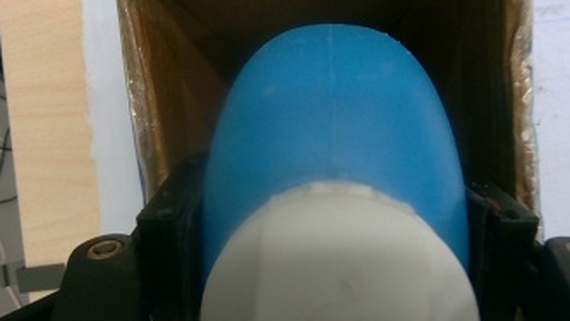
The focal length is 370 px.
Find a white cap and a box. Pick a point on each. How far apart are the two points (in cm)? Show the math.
White cap: pixel (339, 284), depth ≈ 5.2 cm
Box: pixel (210, 0), depth ≈ 12.8 cm
Gap across the image ≈ 7.8 cm
Depth gap = 12.8 − 5.2 = 7.6 cm
Straight-line distance = √(gap across the image² + depth gap²) = √(7.8² + 7.6²) = 10.9 cm
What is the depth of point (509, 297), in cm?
7.3
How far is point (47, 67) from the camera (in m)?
0.301
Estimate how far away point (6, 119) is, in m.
1.043
